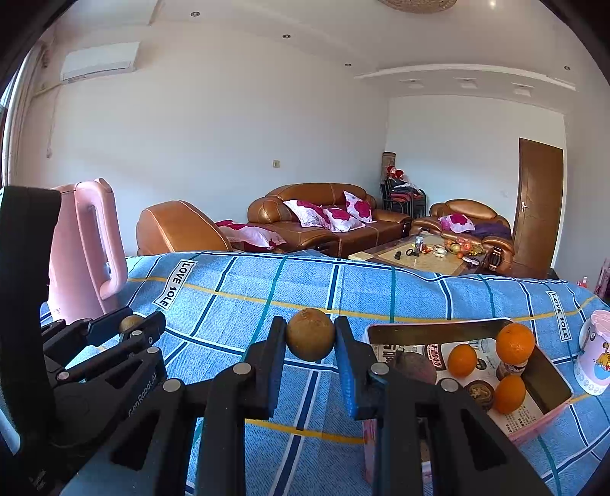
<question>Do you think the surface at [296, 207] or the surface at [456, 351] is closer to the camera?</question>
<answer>the surface at [456, 351]</answer>
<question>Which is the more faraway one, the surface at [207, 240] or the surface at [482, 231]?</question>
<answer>the surface at [482, 231]</answer>
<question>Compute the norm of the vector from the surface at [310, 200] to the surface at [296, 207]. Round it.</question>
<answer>0.4 m</answer>
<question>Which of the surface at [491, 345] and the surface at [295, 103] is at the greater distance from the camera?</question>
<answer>the surface at [295, 103]</answer>
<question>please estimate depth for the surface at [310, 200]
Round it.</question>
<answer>2.6 m</answer>
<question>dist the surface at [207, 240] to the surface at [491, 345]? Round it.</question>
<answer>1.1 m</answer>
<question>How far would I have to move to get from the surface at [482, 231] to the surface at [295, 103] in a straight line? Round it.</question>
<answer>3.0 m</answer>
